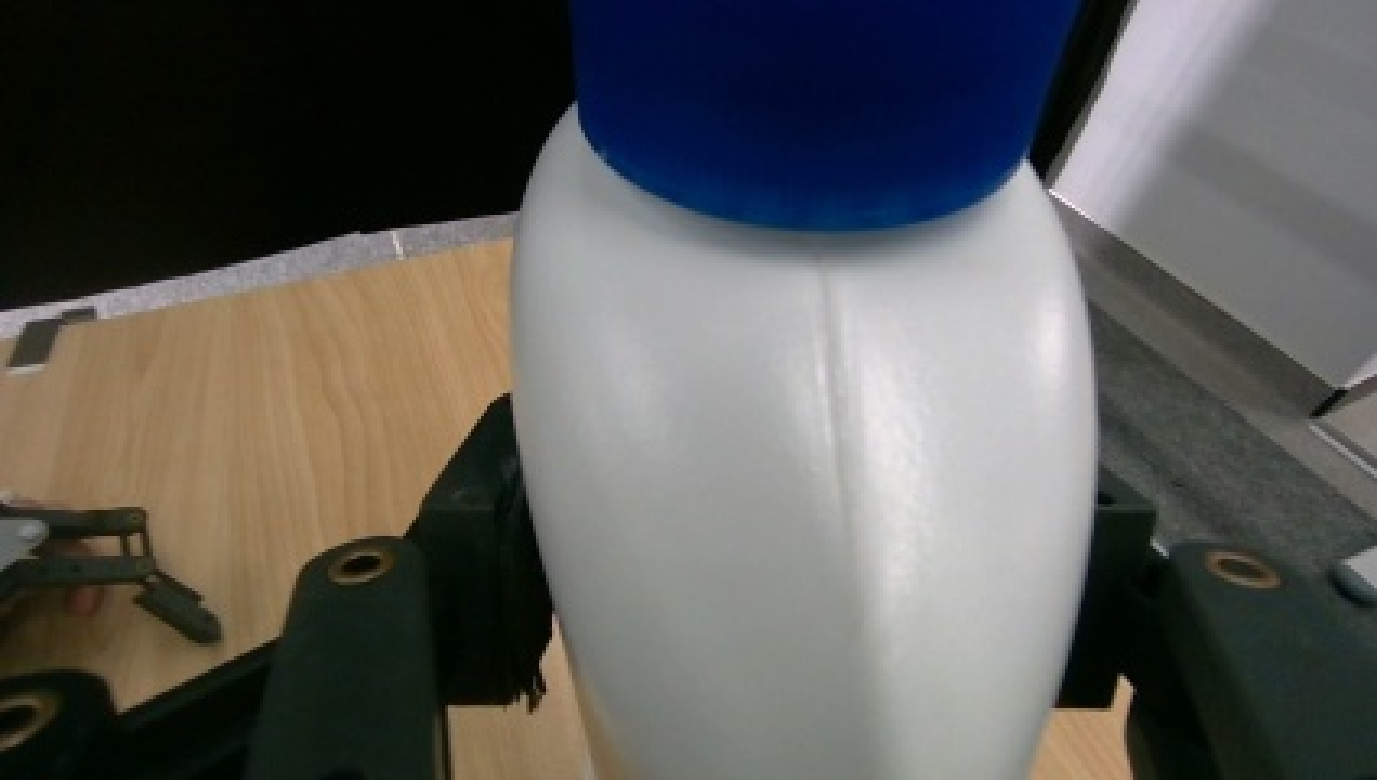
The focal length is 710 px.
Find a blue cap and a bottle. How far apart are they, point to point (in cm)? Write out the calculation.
Blue cap: at (816, 115), depth ≈ 5.5 cm
Bottle: at (807, 385), depth ≈ 5.9 cm
Difference across the image ≈ 2.1 cm
Depth difference = 5.9 - 5.5 = 0.4 cm
Distance = √(difference across the image² + depth difference²) = √(2.1² + 0.4²) = 2.1 cm
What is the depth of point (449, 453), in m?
0.420
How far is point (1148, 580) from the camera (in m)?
0.074
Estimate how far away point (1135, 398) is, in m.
1.315
